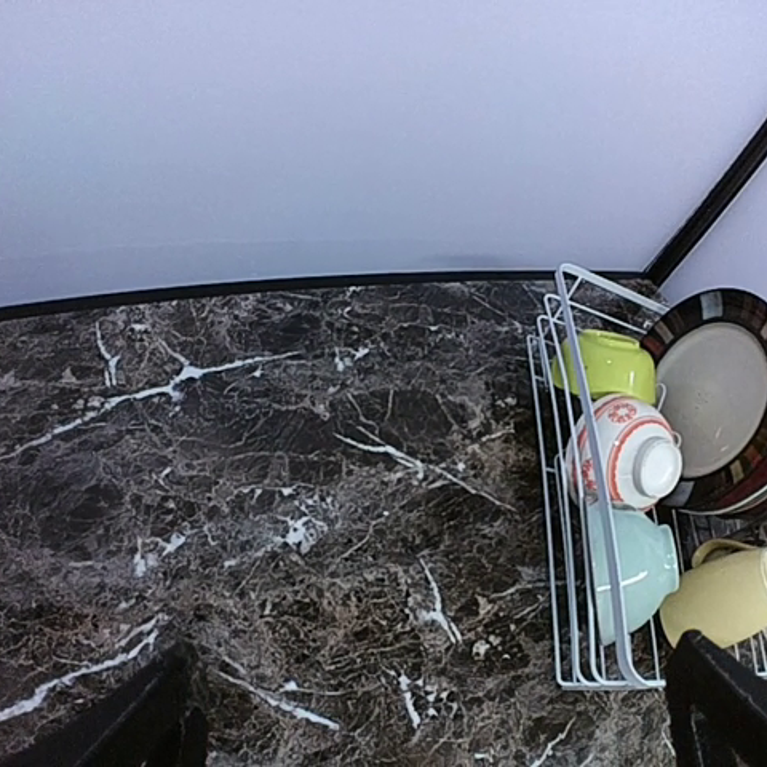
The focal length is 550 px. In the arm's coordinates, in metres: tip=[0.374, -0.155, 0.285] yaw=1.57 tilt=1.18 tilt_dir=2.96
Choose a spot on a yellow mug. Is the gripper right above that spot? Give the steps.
Yellow mug: pixel (732, 595)
Where the gripper would land: (264, 744)
Offset right in the image ≈ 0.333 m
Offset up in the image ≈ 0.101 m
Image right, in the arm's axes = (cos(yaw), sin(yaw)) = (cos(1.57), sin(1.57)) = (0.001, 1.000)
Image up, in the arm's axes = (-sin(yaw), cos(yaw)) = (-1.000, 0.001)
Move = offset right × image right + offset up × image up = 0.333 × (0.001, 1.000) + 0.101 × (-1.000, 0.001) = (-0.101, 0.333) m
New position = tip + move = (0.374, -0.155) + (-0.101, 0.333) = (0.273, 0.178) m
Length of the move = √((-0.101)² + 0.333²) = 0.348 m
Lined up (within 0.02 m)? 0.348 ≥ 0.02, so no
